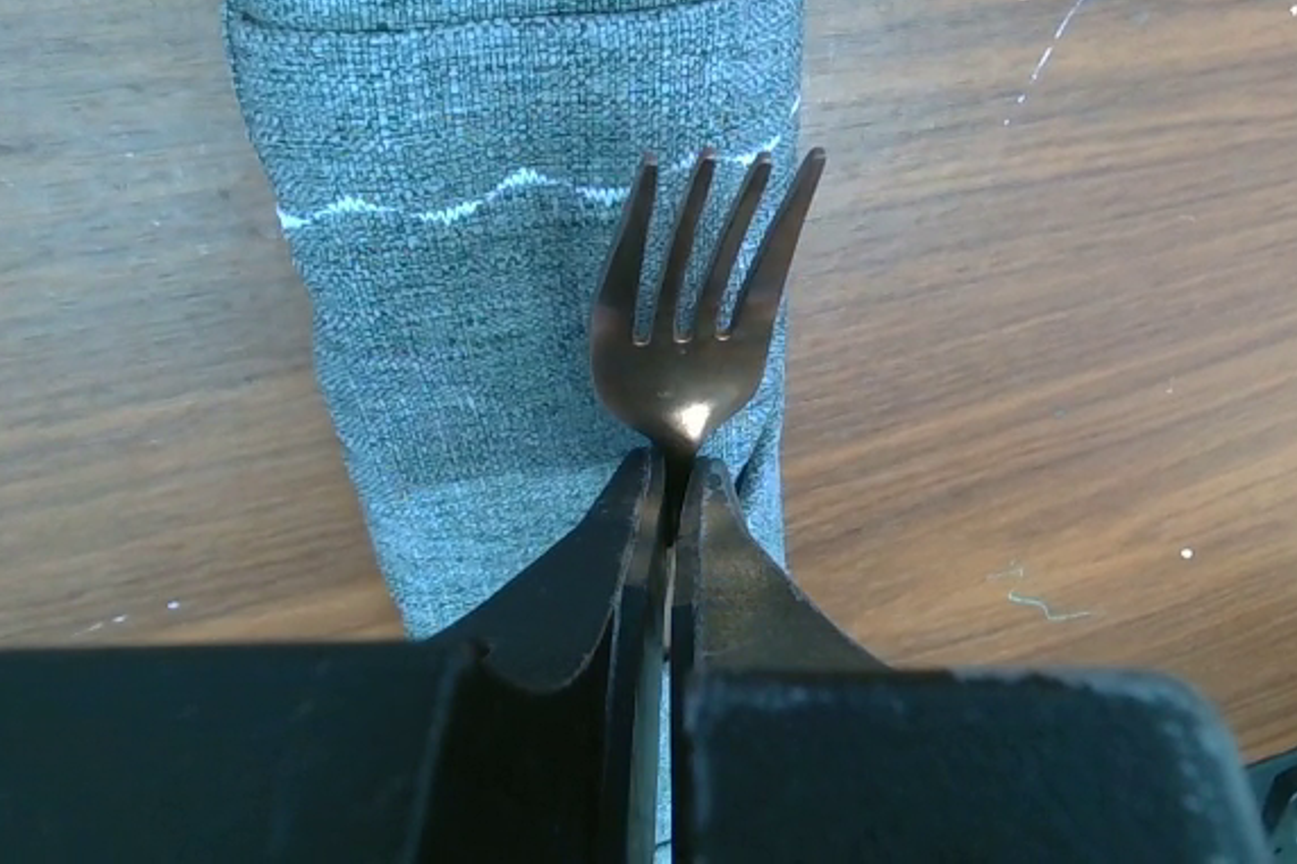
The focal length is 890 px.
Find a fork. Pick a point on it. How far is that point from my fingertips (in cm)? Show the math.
Where the fingertips would meet: pixel (677, 473), depth ≈ 14.8 cm
Fork: pixel (674, 382), depth ≈ 13.3 cm
Forward = object depth − fingertip depth = 13.3 − 14.8 = -1.5 cm
Right of the fingertips ≈ 0.0 cm
Down from the fingertips ≈ -1.6 cm
Total distance = √(forward² + right² + down²) = √((-1.5)² + 0.0² + (-1.6)²) = 2.2 cm
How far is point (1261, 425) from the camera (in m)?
0.265
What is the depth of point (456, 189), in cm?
12.7
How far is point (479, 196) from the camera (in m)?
0.128
